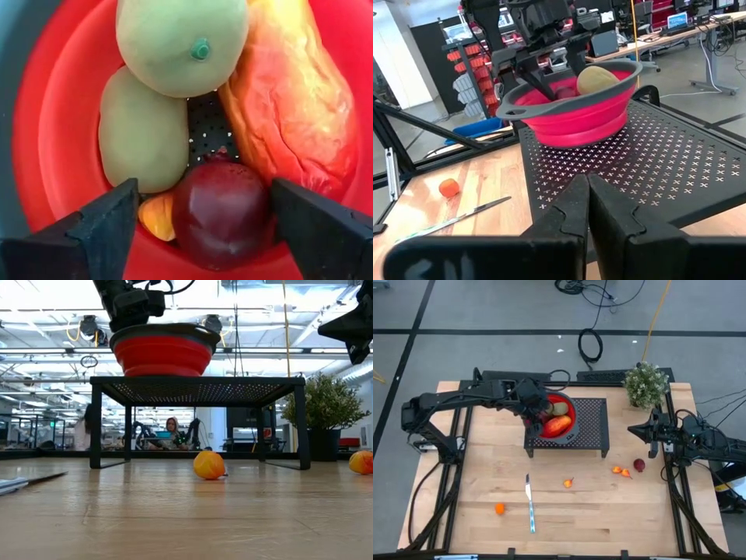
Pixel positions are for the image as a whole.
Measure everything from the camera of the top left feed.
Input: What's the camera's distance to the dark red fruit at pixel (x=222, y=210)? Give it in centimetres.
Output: 10.1 centimetres.
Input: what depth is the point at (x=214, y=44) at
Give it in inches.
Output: 3.3 inches.
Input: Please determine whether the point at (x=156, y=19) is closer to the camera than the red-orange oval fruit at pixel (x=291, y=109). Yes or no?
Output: Yes.
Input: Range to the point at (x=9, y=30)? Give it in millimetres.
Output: 97 millimetres.
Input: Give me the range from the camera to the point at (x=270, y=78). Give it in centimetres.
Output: 10.5 centimetres.
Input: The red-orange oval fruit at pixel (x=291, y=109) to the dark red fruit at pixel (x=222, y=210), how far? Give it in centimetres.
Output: 5.0 centimetres.
